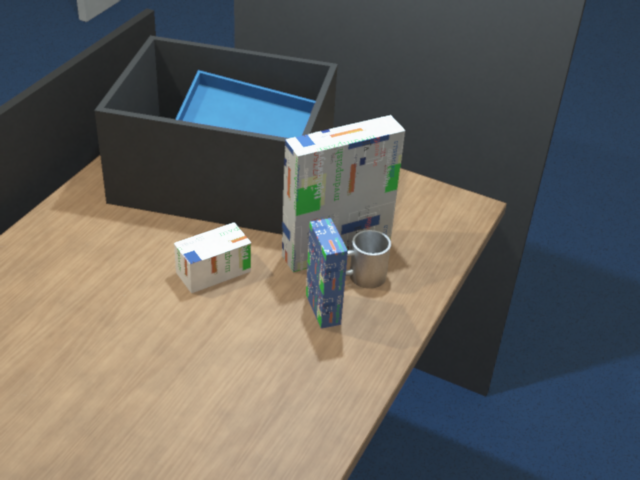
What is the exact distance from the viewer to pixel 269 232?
1849 millimetres

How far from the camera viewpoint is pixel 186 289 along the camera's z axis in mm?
1716

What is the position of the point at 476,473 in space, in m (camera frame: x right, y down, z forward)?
(0.419, 0.625, 2.529)

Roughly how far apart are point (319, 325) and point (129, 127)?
0.514m

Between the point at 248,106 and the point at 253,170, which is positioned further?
the point at 248,106

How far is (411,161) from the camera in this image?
7.790 feet

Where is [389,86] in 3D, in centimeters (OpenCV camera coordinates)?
(16.7, -37.0, 227.6)

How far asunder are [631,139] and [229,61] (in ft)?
7.688

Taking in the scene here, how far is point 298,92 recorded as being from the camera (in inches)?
77.68

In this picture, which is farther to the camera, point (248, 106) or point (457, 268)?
point (248, 106)

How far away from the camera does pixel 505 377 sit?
279.6 cm

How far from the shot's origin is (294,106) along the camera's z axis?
197.2 cm

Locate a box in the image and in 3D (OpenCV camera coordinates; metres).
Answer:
(340,183), at (0.036, -0.100, 1.676)

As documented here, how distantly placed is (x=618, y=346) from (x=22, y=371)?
1.966 meters

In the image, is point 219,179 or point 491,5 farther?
point 491,5

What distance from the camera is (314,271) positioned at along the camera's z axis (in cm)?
163.3

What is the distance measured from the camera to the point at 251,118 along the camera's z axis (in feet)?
6.377

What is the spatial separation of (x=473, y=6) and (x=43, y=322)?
1.123 metres
